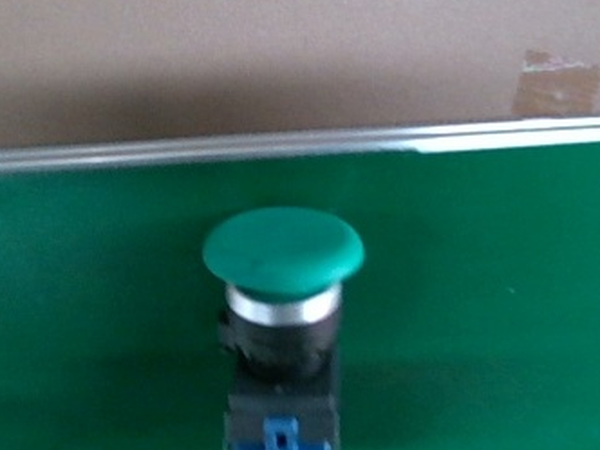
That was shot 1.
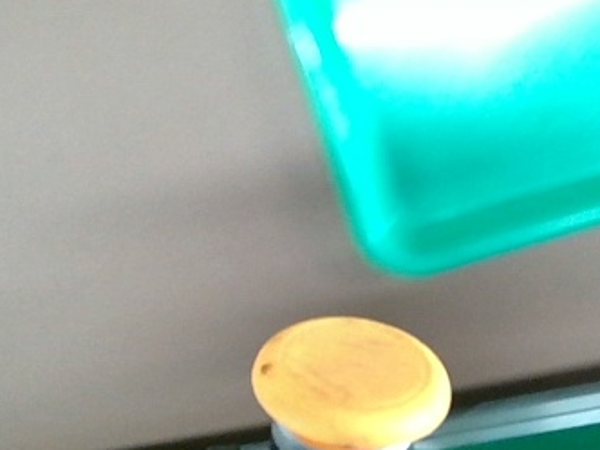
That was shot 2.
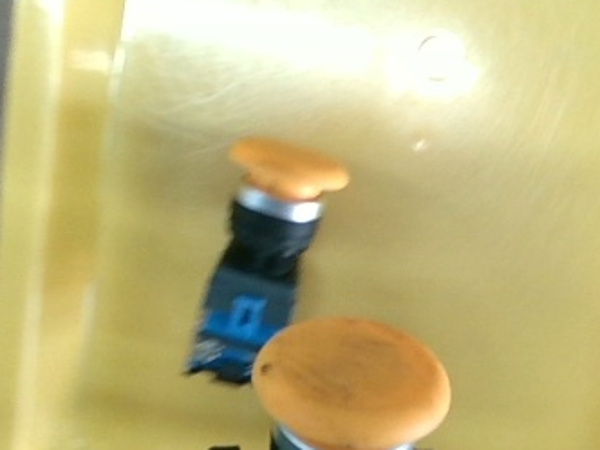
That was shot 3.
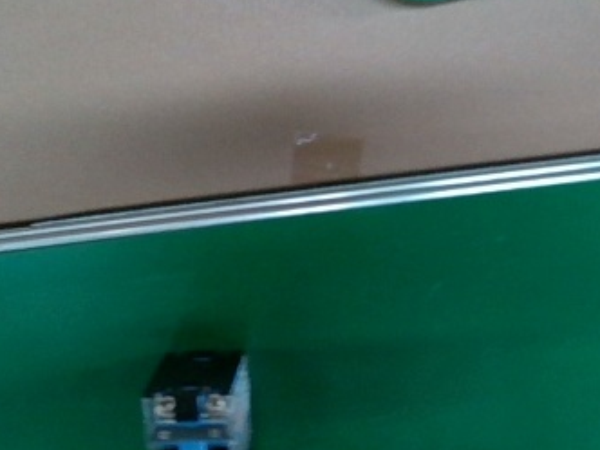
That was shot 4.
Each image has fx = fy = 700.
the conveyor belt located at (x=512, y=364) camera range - 249mm.
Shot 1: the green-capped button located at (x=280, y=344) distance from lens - 180mm.
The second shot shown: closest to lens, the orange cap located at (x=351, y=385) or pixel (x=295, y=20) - The orange cap located at (x=351, y=385).
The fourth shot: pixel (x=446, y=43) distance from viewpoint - 283mm.
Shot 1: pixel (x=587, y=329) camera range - 199mm.
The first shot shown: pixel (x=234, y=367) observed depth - 190mm.
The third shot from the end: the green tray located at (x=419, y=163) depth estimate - 340mm.
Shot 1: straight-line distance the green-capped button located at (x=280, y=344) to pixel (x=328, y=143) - 55mm.
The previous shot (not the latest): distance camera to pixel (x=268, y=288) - 225mm.
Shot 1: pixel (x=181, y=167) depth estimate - 191mm.
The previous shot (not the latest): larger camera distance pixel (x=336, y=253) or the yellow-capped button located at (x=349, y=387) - Pixel (x=336, y=253).
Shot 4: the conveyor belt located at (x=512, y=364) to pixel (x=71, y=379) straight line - 161mm.
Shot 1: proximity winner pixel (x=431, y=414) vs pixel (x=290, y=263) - Pixel (x=290, y=263).
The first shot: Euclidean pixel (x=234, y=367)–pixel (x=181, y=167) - 55mm.
